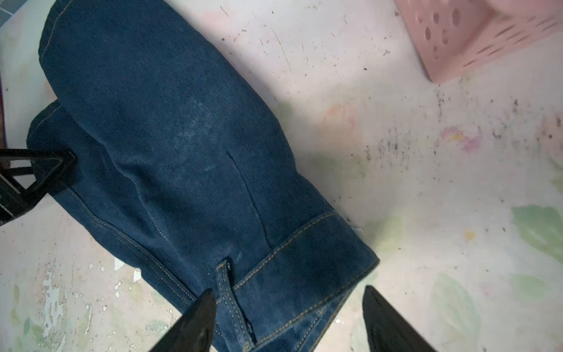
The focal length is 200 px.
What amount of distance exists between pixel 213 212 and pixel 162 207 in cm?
5.9

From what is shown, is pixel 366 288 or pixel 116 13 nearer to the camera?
pixel 366 288

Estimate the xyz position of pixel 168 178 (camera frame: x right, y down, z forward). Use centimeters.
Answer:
(-12.1, -0.5, 20.3)

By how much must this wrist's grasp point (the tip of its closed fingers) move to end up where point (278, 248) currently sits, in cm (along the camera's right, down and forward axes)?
(-0.4, -1.0, 3.9)

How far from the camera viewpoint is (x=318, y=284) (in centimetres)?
11.7

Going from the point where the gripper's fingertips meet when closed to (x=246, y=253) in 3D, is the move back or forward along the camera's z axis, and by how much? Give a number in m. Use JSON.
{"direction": "forward", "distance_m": 0.057}

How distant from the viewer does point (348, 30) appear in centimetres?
18.6

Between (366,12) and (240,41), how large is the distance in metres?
0.130

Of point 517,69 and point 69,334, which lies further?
point 69,334

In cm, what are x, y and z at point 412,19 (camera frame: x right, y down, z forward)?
(10.1, -12.4, 15.9)

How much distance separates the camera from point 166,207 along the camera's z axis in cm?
19.5

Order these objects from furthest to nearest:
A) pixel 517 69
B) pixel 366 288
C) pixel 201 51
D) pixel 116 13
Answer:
pixel 116 13, pixel 201 51, pixel 517 69, pixel 366 288

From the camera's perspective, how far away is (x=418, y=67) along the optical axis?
0.168 m

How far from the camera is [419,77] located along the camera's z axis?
6.60 inches

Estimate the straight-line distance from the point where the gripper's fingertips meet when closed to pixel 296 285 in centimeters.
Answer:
2.9

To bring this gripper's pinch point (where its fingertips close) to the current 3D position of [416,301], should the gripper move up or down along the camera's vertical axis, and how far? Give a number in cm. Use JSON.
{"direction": "down", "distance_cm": 3.9}

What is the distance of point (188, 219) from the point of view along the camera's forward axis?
186 millimetres

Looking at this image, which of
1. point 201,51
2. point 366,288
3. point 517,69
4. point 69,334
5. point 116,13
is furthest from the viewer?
point 69,334

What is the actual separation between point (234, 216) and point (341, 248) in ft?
0.297

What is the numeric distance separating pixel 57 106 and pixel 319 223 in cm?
37.2

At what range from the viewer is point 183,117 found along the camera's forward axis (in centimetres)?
20.0

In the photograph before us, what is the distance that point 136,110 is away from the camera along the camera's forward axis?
22.1 centimetres

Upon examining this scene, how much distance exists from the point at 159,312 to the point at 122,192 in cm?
14.1

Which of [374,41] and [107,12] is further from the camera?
[107,12]

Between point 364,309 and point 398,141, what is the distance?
133 mm

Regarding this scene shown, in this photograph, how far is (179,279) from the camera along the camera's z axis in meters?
0.213

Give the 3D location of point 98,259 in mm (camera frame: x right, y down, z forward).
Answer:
(-256, 95, 269)
